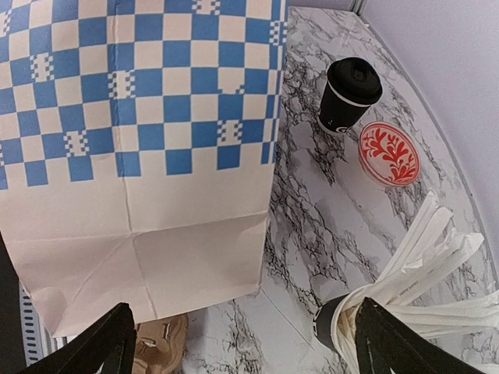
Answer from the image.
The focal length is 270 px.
**From fingertips to the red-patterned bowl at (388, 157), what's the distance?
(A) 0.418 m
(B) 0.222 m**
(A)

